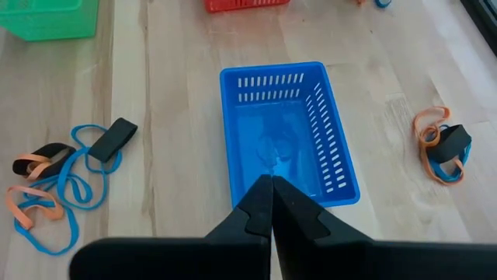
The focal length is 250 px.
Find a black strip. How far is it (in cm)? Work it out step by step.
Pixel: (119, 133)
Endpoints: (96, 158), (130, 122)
Span in the image = √((130 − 96)² + (158 − 122)²) = 50 px
Physical span ≈ 5.1 cm
Distance = focal length × physical span / span in the image = 250 × 5.1 / 50 = 25.5 cm
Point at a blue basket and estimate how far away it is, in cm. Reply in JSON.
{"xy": [287, 143], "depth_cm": 29.8}
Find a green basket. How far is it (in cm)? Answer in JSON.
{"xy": [39, 19], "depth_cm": 30.0}
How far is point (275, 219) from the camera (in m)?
0.09
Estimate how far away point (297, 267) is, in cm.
6.8
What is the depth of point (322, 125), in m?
0.28
